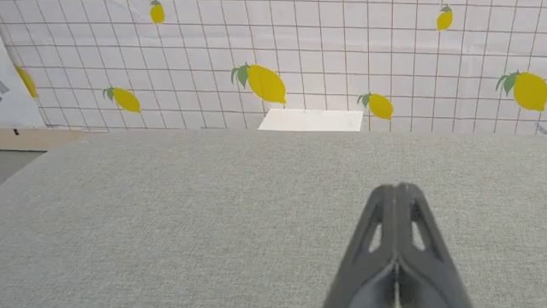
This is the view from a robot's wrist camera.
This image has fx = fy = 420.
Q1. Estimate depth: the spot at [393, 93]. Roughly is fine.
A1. approximately 0.92 metres

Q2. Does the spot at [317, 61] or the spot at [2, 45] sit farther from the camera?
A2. the spot at [2, 45]

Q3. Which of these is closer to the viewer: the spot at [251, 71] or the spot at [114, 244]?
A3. the spot at [114, 244]

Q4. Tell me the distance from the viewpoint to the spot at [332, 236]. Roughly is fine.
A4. approximately 0.31 metres

